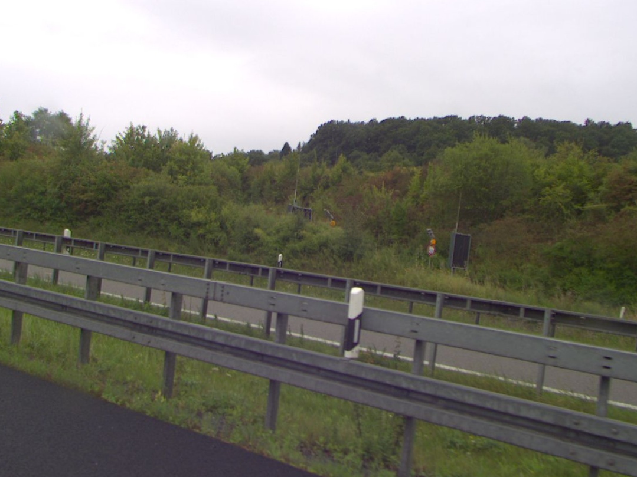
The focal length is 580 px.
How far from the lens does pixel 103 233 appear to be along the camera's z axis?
29882mm

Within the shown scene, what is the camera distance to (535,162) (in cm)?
5539

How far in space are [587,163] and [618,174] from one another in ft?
20.1

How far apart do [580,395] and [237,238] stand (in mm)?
20272

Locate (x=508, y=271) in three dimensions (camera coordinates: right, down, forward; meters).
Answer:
(13.85, 2.36, 43.70)

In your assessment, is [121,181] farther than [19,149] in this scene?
No

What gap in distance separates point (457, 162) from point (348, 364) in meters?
47.3

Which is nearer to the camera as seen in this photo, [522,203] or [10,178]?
[10,178]

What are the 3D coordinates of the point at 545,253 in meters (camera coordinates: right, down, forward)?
(15.43, 1.00, 41.06)

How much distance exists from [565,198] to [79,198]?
36795mm

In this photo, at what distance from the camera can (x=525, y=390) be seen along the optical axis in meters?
7.19

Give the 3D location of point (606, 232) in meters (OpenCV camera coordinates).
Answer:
(18.60, -0.35, 39.22)

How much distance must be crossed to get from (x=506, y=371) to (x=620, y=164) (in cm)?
4538

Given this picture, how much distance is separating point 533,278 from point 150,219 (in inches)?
1075

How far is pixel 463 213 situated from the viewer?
178ft

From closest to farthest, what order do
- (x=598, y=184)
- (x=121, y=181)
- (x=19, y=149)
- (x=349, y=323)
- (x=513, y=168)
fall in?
(x=349, y=323), (x=121, y=181), (x=19, y=149), (x=598, y=184), (x=513, y=168)

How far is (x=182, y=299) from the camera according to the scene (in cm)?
599

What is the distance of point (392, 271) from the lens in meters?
22.0

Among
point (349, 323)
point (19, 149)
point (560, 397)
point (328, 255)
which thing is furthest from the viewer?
point (19, 149)

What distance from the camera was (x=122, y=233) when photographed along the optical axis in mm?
29734

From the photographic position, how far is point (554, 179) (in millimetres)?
49315

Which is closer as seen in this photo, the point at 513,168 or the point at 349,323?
the point at 349,323

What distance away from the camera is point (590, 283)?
125 ft
